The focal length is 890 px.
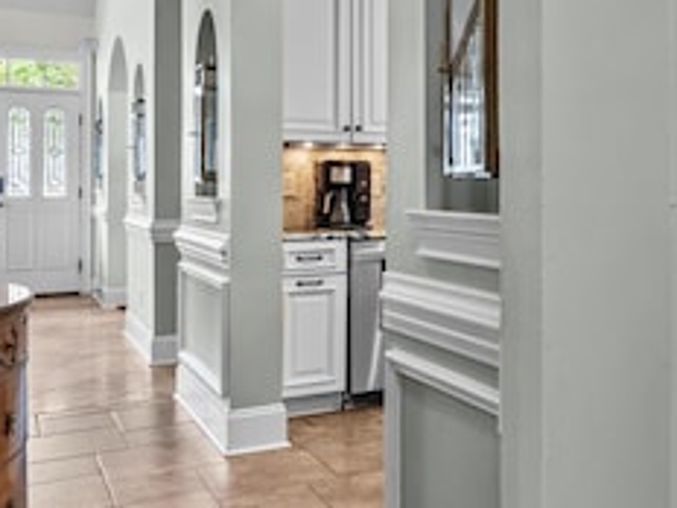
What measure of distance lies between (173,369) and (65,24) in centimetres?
532

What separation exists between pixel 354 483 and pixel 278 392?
75cm

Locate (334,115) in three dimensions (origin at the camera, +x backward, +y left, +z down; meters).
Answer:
(-5.35, -0.01, -0.81)

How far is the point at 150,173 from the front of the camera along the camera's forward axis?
6.37 metres

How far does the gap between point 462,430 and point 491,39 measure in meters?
1.01

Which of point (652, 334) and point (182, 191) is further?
point (182, 191)

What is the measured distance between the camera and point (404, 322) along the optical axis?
2282 mm

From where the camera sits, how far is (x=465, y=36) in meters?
2.42

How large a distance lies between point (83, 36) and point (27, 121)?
3.42 ft

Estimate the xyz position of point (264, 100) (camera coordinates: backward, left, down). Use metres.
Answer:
(-4.34, 0.31, -0.71)

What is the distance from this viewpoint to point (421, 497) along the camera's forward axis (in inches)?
89.9

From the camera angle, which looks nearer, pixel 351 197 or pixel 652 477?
pixel 652 477

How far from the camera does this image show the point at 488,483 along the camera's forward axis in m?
1.98

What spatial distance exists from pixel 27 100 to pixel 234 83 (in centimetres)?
660

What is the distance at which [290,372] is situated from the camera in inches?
189

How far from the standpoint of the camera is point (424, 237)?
2.21m

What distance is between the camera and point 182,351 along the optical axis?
5.27m

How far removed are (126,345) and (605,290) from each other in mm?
6195

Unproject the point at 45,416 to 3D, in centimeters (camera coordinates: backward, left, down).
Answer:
(-505, 140, 82)

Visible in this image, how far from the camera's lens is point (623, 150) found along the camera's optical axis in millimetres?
1206

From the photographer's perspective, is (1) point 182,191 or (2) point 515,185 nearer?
(2) point 515,185
